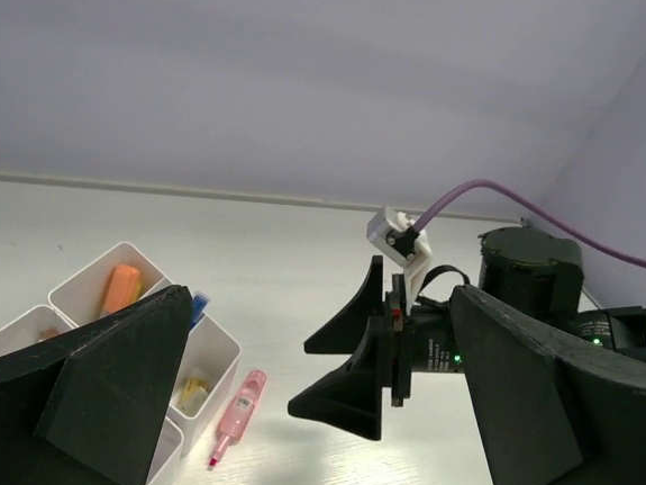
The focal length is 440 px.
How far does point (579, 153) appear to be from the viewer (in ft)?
3.111

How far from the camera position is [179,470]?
405mm

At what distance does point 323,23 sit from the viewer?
0.643 metres

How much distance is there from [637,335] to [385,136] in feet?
1.858

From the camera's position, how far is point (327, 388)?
33.6cm

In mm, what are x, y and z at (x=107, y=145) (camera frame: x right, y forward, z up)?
(-329, 678, 147)

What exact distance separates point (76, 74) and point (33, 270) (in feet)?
0.898

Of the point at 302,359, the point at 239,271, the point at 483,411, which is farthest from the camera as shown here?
the point at 239,271

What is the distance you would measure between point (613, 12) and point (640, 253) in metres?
0.441

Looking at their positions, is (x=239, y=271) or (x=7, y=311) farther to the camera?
(x=239, y=271)

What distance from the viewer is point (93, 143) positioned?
2.198ft

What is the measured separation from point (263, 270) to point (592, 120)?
770 mm

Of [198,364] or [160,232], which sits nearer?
[198,364]

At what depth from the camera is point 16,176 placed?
0.648 metres

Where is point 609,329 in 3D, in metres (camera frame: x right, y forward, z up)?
(0.218, 0.324, -0.066)

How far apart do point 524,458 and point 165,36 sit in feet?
2.158

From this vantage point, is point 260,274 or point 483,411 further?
point 260,274

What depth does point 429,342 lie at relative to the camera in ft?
1.118

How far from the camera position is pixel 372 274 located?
40.1 centimetres

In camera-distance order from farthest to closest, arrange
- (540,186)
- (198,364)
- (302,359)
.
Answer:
(540,186)
(302,359)
(198,364)

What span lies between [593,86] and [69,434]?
1021 mm

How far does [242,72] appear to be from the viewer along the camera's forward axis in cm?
65.9

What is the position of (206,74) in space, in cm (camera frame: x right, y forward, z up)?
(-17.1, 64.9, 24.5)
